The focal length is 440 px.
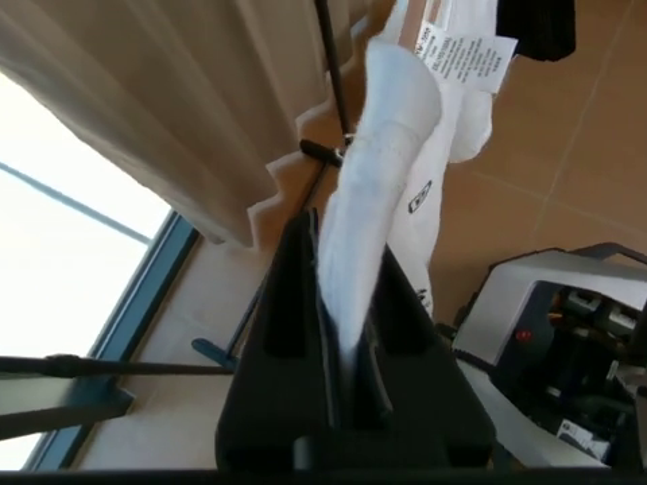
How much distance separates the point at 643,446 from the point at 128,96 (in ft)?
2.821

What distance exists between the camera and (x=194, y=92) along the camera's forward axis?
92.2 centimetres

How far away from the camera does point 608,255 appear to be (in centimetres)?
109.5

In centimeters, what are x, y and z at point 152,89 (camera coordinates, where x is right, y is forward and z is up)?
(-33.5, 84.1, 30.0)

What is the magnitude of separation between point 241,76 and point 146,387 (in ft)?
3.324

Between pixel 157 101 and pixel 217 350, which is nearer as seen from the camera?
pixel 157 101

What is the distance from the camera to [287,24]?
117.0cm

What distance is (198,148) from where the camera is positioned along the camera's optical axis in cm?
107.9

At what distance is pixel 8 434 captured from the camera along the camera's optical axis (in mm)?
904

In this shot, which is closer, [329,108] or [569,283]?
[569,283]

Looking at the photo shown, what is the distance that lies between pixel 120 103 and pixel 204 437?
1.020 m

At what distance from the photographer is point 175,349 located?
1.423 m

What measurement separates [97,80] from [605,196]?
137.1 cm

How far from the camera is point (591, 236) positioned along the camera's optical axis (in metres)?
1.318

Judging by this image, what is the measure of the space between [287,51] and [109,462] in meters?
1.357

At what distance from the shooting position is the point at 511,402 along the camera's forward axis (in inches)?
40.84

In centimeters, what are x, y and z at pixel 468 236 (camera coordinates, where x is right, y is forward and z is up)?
(44.1, 138.5, 1.9)

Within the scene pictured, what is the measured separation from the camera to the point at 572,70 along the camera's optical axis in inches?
58.90

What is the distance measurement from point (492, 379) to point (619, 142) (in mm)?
880

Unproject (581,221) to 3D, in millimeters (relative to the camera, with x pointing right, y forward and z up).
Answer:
(753, 1337, 62)
